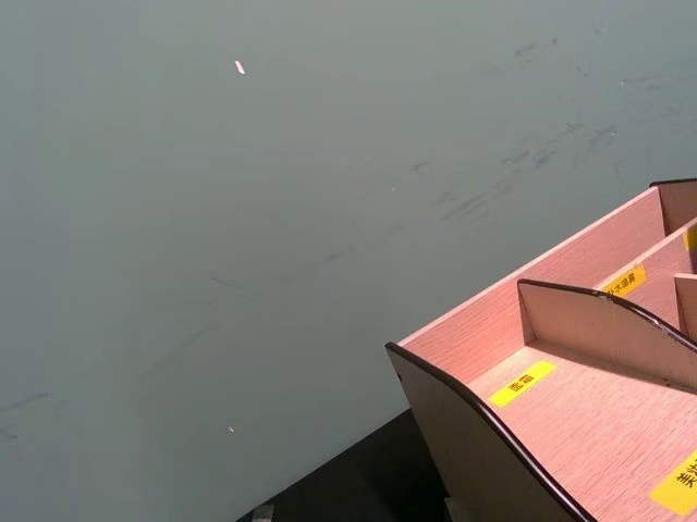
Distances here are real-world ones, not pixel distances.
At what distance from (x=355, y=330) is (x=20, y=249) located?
276 millimetres

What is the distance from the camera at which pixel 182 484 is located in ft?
1.245

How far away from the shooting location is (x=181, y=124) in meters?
0.333

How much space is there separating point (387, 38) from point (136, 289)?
0.979ft

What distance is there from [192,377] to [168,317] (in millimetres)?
58

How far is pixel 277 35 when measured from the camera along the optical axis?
34.4 centimetres

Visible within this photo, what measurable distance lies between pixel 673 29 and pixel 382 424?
0.527m

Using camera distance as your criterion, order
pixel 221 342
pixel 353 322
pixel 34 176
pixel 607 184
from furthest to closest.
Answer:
1. pixel 607 184
2. pixel 353 322
3. pixel 221 342
4. pixel 34 176

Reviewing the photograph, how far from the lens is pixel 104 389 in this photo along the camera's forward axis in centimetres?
34.6

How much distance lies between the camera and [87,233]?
325mm

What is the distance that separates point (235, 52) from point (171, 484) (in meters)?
0.372

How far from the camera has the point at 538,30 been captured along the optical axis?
41.5 cm

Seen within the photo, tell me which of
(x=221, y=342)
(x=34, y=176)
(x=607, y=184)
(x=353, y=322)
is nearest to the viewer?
(x=34, y=176)

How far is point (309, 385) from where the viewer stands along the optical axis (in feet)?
1.316

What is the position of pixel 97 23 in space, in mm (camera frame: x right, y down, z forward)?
(-181, -166, 305)

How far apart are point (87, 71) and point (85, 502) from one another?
34.6 cm

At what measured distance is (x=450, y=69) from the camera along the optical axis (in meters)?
0.394

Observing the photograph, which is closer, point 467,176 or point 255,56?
point 255,56

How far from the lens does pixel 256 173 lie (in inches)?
14.03

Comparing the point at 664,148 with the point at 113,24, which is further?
the point at 664,148

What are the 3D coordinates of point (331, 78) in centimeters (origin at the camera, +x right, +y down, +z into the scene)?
(-1.6, -14.9, 36.3)

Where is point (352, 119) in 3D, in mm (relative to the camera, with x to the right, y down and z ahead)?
(2, -118, 374)

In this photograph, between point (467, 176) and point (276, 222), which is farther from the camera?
point (467, 176)
